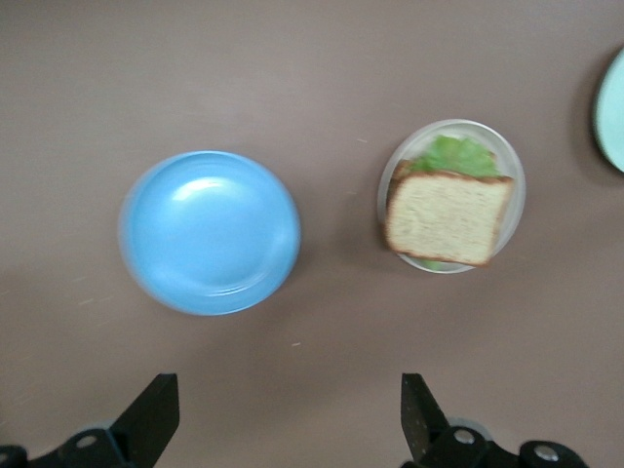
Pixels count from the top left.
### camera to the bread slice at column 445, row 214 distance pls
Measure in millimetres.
453 millimetres

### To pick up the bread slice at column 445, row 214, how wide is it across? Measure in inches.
5.4 inches

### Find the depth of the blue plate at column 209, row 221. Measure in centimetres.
46.1 centimetres

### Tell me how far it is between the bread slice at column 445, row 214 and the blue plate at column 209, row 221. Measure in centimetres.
28.6 centimetres

